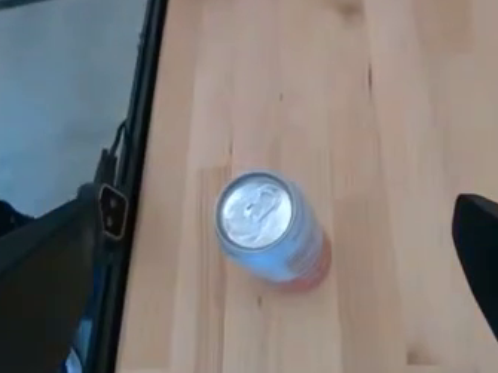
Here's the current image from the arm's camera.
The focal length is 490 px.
* **the canned beverage at (271, 235) width estimate:** 0.059 metres
* **the canned beverage at (271, 235) depth estimate:** 0.300 metres
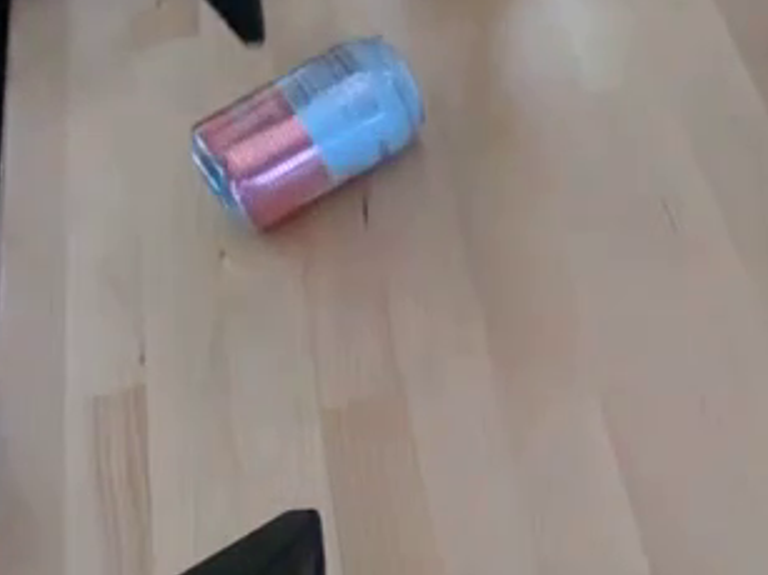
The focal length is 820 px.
* **the canned beverage at (328, 118) depth estimate:** 0.436 metres
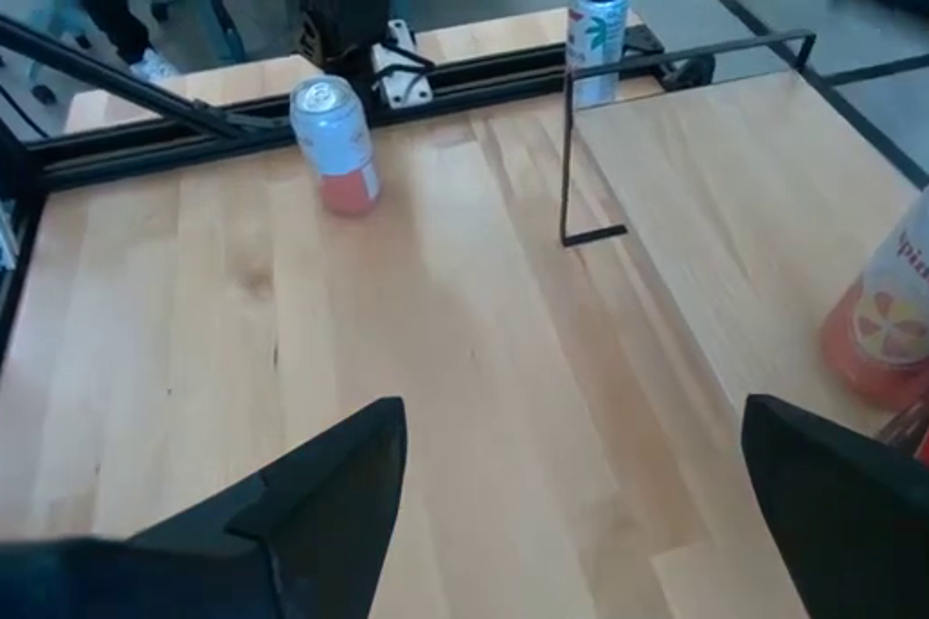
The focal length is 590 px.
* **the canned beverage at (330, 126) depth estimate:** 0.510 metres
